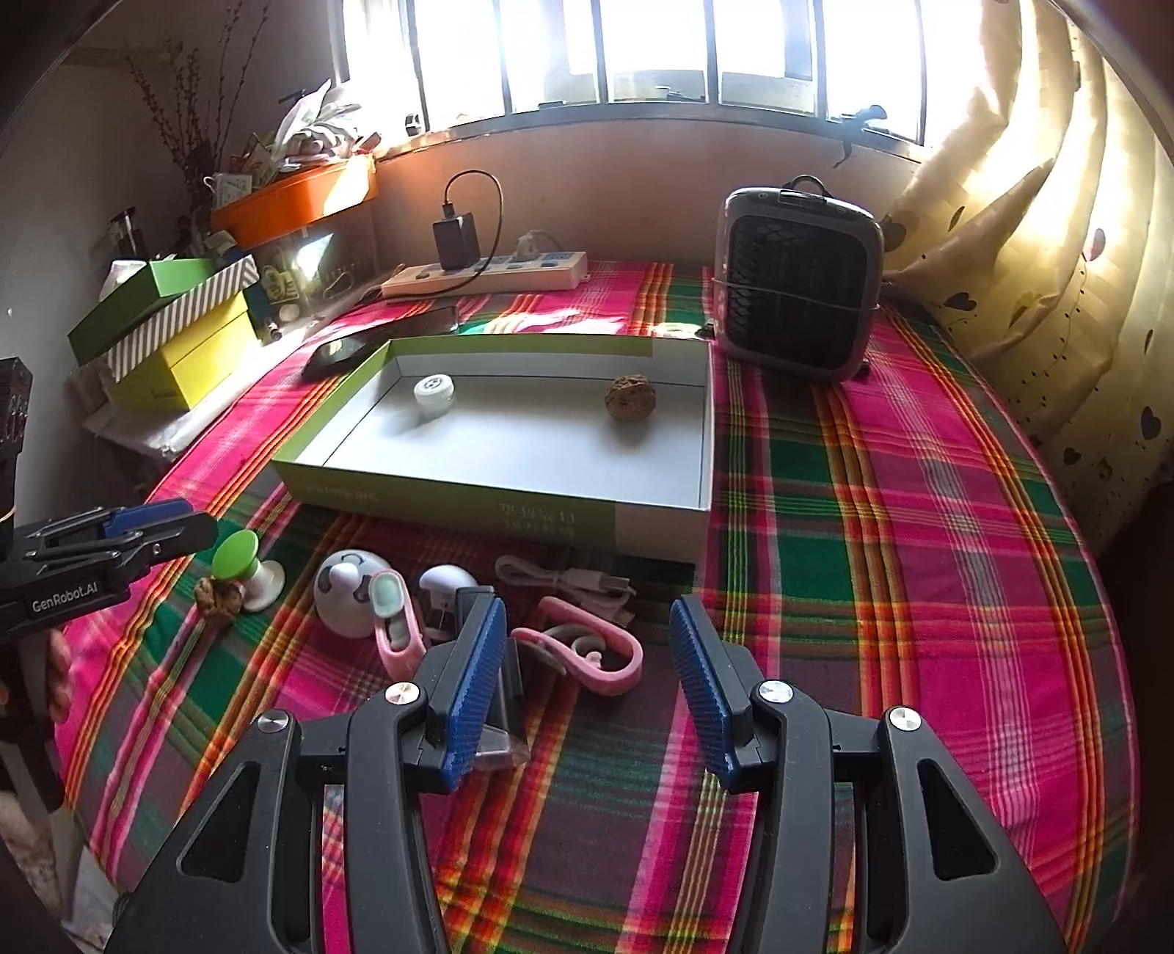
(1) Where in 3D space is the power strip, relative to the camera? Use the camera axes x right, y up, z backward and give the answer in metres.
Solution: -0.029, 0.238, -0.441
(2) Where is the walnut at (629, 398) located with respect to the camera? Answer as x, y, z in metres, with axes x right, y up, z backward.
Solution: 0.026, 0.054, -0.254
